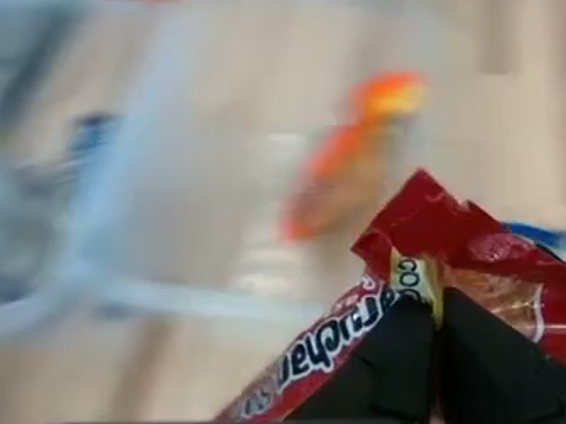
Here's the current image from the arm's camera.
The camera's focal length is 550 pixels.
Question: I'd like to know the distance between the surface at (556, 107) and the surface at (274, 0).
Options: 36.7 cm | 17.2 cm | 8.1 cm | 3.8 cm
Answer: 36.7 cm

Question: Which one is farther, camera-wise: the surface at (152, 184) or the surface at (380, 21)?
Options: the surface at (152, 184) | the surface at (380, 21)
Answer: the surface at (380, 21)

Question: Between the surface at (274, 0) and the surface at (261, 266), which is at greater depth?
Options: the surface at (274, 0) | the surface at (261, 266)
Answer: the surface at (274, 0)

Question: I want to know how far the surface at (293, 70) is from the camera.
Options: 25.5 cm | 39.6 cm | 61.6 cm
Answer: 61.6 cm

